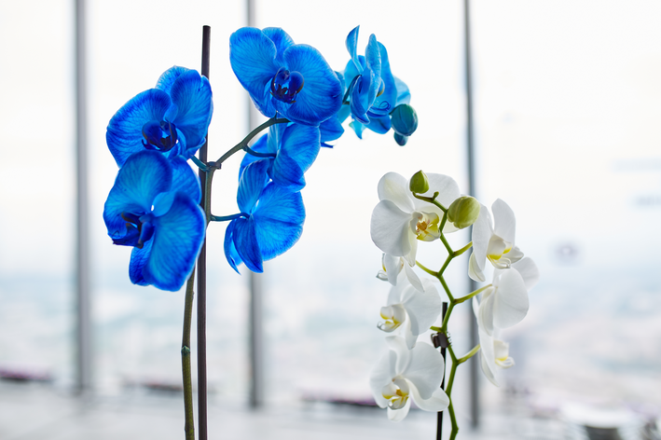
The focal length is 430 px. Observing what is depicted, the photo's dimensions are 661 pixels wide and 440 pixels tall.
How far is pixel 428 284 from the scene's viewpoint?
0.34m

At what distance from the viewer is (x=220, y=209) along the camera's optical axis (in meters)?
2.12

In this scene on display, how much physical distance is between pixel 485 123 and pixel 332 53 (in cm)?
81

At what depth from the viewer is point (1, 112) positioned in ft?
8.49

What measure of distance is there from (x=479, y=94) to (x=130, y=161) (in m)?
1.94

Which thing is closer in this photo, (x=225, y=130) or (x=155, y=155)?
(x=155, y=155)

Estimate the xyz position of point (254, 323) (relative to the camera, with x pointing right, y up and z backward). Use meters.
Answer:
(-0.38, -0.51, -2.17)

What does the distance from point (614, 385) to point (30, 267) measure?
3.06m

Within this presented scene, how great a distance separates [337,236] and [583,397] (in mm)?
1250

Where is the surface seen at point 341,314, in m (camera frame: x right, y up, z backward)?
(0.05, -0.46, -2.12)

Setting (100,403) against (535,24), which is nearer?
(535,24)

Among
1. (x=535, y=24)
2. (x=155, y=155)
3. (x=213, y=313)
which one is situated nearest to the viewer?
(x=155, y=155)

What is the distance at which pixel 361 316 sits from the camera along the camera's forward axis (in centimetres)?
208

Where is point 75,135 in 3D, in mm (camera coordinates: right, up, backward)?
(-1448, 478, -2463)

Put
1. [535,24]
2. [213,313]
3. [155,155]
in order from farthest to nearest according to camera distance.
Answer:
[213,313] > [535,24] > [155,155]

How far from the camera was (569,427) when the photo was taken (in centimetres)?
166

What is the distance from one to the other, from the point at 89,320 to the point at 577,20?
2868 mm

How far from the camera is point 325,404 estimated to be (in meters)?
2.12

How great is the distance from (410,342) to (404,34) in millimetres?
1975

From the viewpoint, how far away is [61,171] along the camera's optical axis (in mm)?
2502

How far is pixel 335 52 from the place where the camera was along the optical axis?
83.7 inches

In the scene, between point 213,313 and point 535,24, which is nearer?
point 535,24

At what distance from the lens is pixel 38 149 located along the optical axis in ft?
8.32
